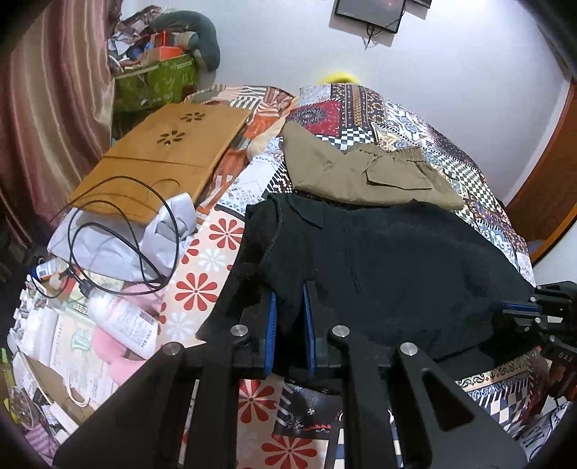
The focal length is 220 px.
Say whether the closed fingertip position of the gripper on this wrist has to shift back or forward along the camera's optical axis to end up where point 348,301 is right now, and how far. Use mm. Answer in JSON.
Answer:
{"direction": "forward", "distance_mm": 43}

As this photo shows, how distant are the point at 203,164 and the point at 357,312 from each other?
1.351 feet

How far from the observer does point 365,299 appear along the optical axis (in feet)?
0.60

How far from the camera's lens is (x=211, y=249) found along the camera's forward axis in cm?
22.0

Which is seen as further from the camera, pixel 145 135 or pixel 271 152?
pixel 145 135

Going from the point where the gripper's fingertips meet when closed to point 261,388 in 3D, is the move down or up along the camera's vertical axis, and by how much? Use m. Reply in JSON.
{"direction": "down", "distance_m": 0.088}

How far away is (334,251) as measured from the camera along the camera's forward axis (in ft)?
0.71

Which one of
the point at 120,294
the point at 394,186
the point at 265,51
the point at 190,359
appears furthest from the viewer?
the point at 265,51

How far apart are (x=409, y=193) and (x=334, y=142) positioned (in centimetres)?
23.4

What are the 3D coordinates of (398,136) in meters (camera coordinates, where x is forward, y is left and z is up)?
(0.547, -0.318, 0.282)

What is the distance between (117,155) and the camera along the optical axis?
0.41m

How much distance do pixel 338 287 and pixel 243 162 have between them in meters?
0.44

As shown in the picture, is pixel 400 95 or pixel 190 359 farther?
pixel 400 95

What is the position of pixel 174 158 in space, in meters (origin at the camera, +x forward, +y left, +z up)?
(0.424, 0.257, 0.165)

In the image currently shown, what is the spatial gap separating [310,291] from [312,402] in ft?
0.37

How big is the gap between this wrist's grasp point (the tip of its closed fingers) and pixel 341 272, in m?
0.09

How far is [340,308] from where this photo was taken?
166mm

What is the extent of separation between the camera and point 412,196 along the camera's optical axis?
0.31 metres

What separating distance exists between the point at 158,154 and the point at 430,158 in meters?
0.65

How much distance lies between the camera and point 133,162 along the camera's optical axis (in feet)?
1.31

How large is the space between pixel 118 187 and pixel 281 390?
18.20 inches

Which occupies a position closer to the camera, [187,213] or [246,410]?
[246,410]

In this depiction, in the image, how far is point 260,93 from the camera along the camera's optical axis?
810mm

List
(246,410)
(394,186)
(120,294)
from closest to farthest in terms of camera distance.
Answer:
(246,410) → (120,294) → (394,186)

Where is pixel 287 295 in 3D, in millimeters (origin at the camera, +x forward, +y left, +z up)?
(113, 1, -32)

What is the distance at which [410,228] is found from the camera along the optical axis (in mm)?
238

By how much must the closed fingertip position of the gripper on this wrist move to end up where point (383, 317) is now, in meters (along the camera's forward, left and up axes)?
(0.036, -0.080, -0.036)
